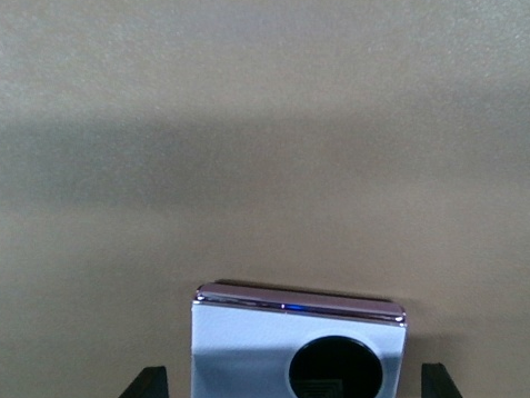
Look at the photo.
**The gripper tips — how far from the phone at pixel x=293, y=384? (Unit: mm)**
21 mm

